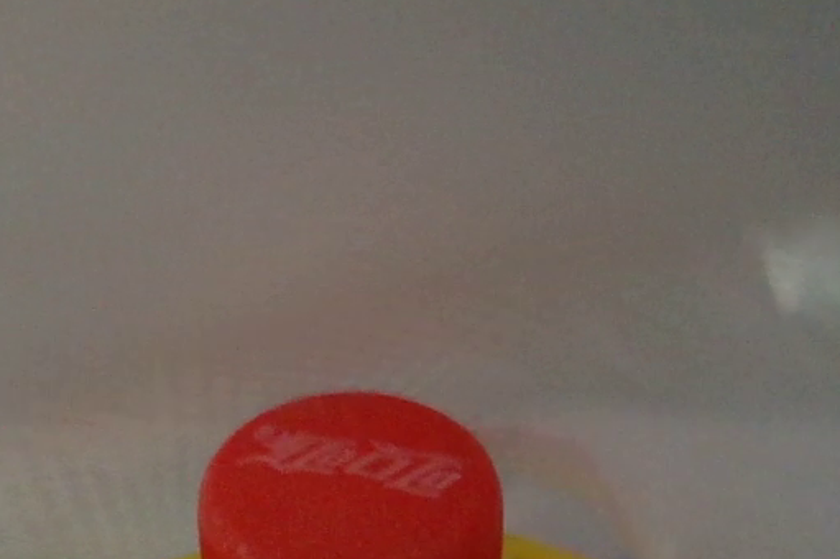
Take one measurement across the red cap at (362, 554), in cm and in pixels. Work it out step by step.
Actual size ≈ 3.0 cm
Edges: (203, 554), (500, 554)
Size in pixels = 500 - 203 = 297 px
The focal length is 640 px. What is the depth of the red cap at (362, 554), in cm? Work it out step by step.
Distance from the camera = focal length × actual size / size in pixels = 640 × 3.0 / 297 = 6.5 cm
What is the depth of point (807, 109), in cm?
24.8
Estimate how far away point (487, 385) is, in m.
0.26
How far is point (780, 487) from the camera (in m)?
0.22
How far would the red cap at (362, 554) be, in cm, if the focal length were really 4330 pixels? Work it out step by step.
Distance from the camera = focal length × actual size / size in pixels = 4330 × 3.0 / 297 = 43.7 cm
